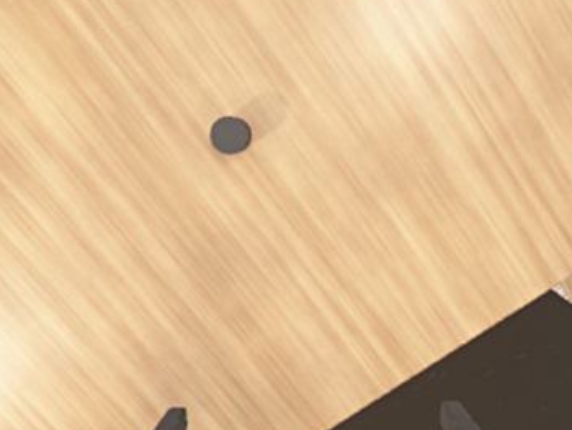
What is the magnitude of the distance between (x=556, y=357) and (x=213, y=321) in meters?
0.639

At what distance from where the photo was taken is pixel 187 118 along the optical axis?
22.5 cm

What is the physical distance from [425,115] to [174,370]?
0.609 ft

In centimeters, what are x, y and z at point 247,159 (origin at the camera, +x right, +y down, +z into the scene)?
(-1.8, -2.7, 22.7)

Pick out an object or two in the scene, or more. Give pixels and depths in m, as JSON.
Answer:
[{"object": "cap", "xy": [231, 134], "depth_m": 0.209}]

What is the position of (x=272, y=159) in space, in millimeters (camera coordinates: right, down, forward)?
(-7, -27, 226)

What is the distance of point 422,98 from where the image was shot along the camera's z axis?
21.6cm

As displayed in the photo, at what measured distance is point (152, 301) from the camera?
0.798 ft

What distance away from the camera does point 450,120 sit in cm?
21.7

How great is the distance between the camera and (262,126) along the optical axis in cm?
22.3

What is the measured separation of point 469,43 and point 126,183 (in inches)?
6.91

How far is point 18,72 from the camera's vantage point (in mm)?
226

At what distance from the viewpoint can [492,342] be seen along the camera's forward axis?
0.797 m

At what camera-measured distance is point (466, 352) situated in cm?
82.3
